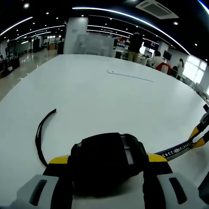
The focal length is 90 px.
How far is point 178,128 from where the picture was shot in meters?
0.202

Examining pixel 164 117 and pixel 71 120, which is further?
pixel 164 117

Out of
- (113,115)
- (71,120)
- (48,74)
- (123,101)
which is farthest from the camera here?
(48,74)

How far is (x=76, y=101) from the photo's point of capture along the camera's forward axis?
0.779ft

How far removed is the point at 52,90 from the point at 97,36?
3.646ft

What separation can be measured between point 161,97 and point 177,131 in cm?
17.4

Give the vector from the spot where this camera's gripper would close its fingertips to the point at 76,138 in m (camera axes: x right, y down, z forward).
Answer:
(-0.065, -0.005, 0.045)

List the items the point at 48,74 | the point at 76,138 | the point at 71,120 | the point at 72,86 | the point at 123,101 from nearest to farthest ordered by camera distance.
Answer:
1. the point at 76,138
2. the point at 71,120
3. the point at 123,101
4. the point at 72,86
5. the point at 48,74

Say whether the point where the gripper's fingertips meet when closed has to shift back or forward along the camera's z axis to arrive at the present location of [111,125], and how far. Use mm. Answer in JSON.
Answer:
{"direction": "forward", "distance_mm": 79}

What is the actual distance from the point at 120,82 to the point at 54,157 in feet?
1.112

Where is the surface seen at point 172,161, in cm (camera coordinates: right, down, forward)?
(13.9, 11.7, 12.5)

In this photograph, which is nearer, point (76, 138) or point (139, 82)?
point (76, 138)

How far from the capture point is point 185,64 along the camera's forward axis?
12.254ft

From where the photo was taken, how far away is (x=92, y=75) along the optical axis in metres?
0.377

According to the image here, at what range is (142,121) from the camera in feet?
0.689

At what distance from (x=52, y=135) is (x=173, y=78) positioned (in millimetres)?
1028

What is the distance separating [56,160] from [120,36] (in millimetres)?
6400

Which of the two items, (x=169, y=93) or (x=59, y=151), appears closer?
(x=59, y=151)

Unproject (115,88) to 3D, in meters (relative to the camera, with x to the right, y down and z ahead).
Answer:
(0.036, -0.053, 0.313)

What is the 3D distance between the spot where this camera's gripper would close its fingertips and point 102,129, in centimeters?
7.4

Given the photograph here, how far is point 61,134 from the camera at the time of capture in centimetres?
15.8

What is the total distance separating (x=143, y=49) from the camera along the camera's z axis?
473.8 centimetres

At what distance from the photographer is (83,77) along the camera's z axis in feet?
1.167

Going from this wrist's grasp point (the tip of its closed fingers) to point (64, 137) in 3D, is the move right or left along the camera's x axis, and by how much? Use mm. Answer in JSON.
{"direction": "left", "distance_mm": 90}

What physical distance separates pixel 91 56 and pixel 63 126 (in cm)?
71.7

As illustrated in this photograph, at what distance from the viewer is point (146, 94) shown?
0.318 meters

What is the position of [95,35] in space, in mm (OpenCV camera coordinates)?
(-140, -918, 972)
